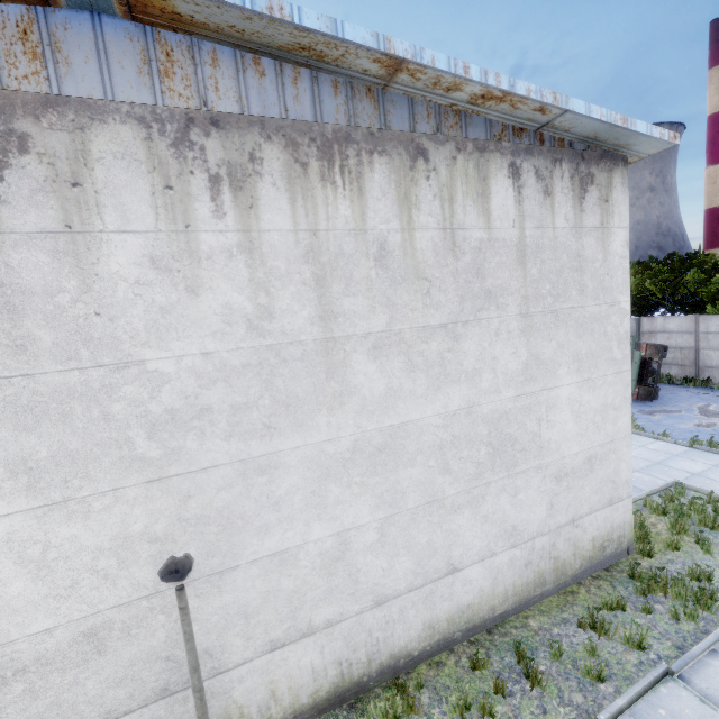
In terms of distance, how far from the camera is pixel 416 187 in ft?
16.7

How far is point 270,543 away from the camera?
4.66 meters

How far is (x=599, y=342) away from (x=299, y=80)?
21.4 feet

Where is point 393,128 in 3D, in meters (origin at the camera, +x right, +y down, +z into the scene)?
(0.47, -3.14, 4.89)

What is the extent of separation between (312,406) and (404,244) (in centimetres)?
259

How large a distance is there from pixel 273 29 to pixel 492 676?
8923mm

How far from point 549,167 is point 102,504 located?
7.92 m

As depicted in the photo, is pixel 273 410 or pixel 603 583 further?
pixel 603 583

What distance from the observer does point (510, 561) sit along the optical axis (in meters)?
6.29

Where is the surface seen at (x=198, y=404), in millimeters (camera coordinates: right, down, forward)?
(-1890, 533, 4215)

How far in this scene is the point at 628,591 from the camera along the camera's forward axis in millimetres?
6676

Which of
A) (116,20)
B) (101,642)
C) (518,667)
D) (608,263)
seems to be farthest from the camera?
(608,263)

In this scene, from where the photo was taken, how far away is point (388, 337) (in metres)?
5.09

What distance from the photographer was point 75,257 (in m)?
3.68

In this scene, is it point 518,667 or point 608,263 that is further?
point 608,263

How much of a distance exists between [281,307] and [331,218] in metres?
1.34

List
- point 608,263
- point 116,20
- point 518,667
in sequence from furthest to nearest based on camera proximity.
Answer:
point 608,263, point 518,667, point 116,20

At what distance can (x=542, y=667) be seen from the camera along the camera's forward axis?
17.9ft

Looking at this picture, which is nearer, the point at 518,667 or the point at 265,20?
the point at 265,20

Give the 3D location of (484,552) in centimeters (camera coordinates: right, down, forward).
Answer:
(211, 324, 605)

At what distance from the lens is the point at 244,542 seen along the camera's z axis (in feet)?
14.9

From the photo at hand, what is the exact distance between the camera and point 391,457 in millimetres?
5242

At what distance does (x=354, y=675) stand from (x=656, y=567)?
5.68m
